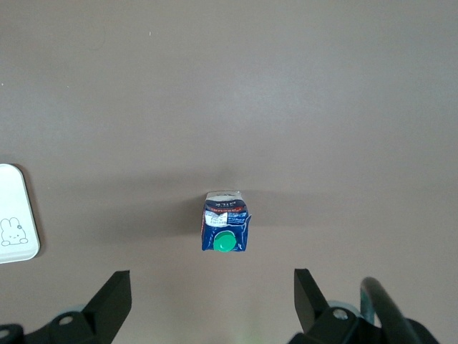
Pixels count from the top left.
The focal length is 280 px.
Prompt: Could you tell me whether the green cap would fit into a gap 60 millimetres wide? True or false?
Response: True

